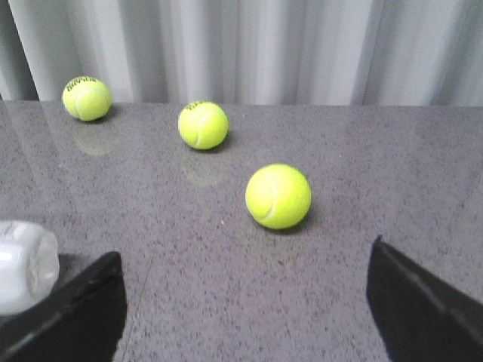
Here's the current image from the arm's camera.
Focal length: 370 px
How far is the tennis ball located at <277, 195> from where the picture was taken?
14.0 inches
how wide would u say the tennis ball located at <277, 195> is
2.6 inches
